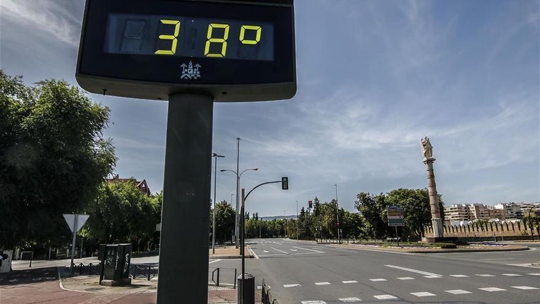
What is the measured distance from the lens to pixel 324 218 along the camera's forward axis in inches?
2958

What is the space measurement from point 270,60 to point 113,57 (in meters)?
1.84

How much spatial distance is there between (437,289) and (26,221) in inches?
791

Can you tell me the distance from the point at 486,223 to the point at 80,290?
7476cm

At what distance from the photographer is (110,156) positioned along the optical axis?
24.5 meters

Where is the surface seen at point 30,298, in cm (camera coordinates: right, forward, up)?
(-799, 1060, -490)

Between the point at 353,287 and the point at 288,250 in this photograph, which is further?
the point at 288,250

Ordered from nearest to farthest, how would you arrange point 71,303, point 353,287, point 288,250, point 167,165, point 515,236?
point 167,165, point 71,303, point 353,287, point 288,250, point 515,236

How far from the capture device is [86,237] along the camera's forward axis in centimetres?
3928

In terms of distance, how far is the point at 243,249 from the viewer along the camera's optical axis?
9203mm

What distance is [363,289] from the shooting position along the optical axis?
37.6 ft

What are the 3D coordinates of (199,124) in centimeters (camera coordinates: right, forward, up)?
(-82, 367, 31)

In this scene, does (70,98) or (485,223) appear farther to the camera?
(485,223)

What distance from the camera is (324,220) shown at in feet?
248

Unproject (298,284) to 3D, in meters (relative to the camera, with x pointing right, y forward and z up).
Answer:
(1.18, 13.13, -5.49)

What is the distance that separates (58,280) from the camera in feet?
49.4

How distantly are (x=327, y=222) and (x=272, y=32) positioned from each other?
72.5m

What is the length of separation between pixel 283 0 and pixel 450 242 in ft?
131

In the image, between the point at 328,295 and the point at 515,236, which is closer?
the point at 328,295

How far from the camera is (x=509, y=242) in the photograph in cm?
4769

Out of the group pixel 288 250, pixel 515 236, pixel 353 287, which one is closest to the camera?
pixel 353 287

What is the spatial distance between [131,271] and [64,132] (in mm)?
8911

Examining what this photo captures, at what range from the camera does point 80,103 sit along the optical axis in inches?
773
